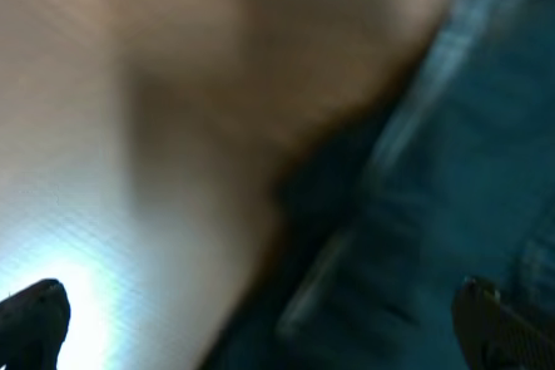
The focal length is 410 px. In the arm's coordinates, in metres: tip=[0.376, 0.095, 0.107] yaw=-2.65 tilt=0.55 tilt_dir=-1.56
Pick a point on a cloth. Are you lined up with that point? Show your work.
Cloth: pixel (491, 181)
Where the gripper would land: (198, 226)
Gap right in the image ≈ 0.178 m
Gap up in the image ≈ 0.024 m
Image right, in the arm's axes = (cos(yaw), sin(yaw)) = (cos(-2.65), sin(-2.65)) = (-0.882, -0.472)
Image up, in the arm's axes = (-sin(yaw), cos(yaw)) = (0.472, -0.882)
Move = gap right × image right + gap up × image up = 0.178 × (-0.882, -0.472) + 0.024 × (0.472, -0.882) = (-0.146, -0.105) m
Target = tip + move = (0.376, 0.095) + (-0.146, -0.105) = (0.230, -0.010) m
Length of the move = √((-0.146)² + (-0.105)²) = 0.180 m
Lined up (within 0.02 m)? 0.180 ≥ 0.02, so no
